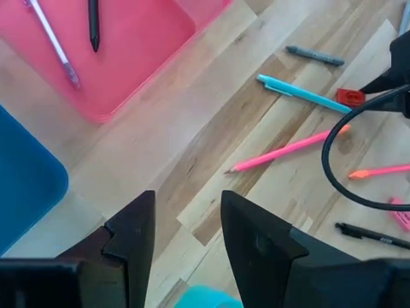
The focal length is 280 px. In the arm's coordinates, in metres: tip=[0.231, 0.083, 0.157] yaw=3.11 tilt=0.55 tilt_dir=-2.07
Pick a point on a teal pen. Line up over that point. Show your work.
Teal pen: at (301, 92)
Going straight down, the gripper lands at: (133, 199)
Gap right in the image ≈ 0.204 m
Gap up in the image ≈ 0.127 m
Image right, in the arm's axes = (cos(yaw), sin(yaw)) = (cos(3.11), sin(3.11)) = (-1.000, 0.032)
Image up, in the arm's axes = (-sin(yaw), cos(yaw)) = (-0.032, -1.000)
Move = gap right · image right + gap up · image up = 0.204 · (-1.000, 0.032) + 0.127 · (-0.032, -1.000) = (-0.208, -0.120) m
Target = tip + move = (0.231, 0.083) + (-0.208, -0.120) = (0.023, -0.037) m
Length of the move = √((-0.208)² + (-0.120)²) = 0.240 m
Lined up to begin with (within 0.02 m)? 0.240 ≥ 0.02, so no
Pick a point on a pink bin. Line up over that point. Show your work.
Pink bin: at (140, 64)
Going straight down, the gripper lands at: (133, 199)
Gap right in the image ≈ 0.007 m
Gap up in the image ≈ 0.142 m
Image right, in the arm's axes = (cos(yaw), sin(yaw)) = (cos(3.11), sin(3.11)) = (-1.000, 0.032)
Image up, in the arm's axes = (-sin(yaw), cos(yaw)) = (-0.032, -1.000)
Move = gap right · image right + gap up · image up = 0.007 · (-1.000, 0.032) + 0.142 · (-0.032, -1.000) = (-0.012, -0.142) m
Target = tip + move = (0.231, 0.083) + (-0.012, -0.142) = (0.219, -0.059) m
Length of the move = √((-0.012)² + (-0.142)²) = 0.143 m
Lined up to begin with (within 0.02 m)? 0.143 ≥ 0.02, so no
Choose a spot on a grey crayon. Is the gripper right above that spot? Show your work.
Grey crayon: at (317, 57)
Going straight down, the gripper lands at: (133, 199)
Gap right in the image ≈ 0.237 m
Gap up in the image ≈ 0.180 m
Image right, in the arm's axes = (cos(yaw), sin(yaw)) = (cos(3.11), sin(3.11)) = (-1.000, 0.032)
Image up, in the arm's axes = (-sin(yaw), cos(yaw)) = (-0.032, -1.000)
Move = gap right · image right + gap up · image up = 0.237 · (-1.000, 0.032) + 0.180 · (-0.032, -1.000) = (-0.243, -0.172) m
Target = tip + move = (0.231, 0.083) + (-0.243, -0.172) = (-0.012, -0.089) m
Length of the move = √((-0.243)² + (-0.172)²) = 0.298 m
Lined up (within 0.02 m)? 0.298 ≥ 0.02, so no
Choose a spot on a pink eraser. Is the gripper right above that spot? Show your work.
Pink eraser: at (400, 215)
Going straight down, the gripper lands at: (133, 199)
Gap right in the image ≈ 0.356 m
Gap up in the image ≈ -0.025 m
Image right, in the arm's axes = (cos(yaw), sin(yaw)) = (cos(3.11), sin(3.11)) = (-1.000, 0.032)
Image up, in the arm's axes = (-sin(yaw), cos(yaw)) = (-0.032, -1.000)
Move = gap right · image right + gap up · image up = 0.356 · (-1.000, 0.032) + (-0.025) · (-0.032, -1.000) = (-0.355, 0.036) m
Target = tip + move = (0.231, 0.083) + (-0.355, 0.036) = (-0.124, 0.119) m
Length of the move = √((-0.355)² + 0.036²) = 0.357 m
Lined up (within 0.02 m)? 0.357 ≥ 0.02, so no
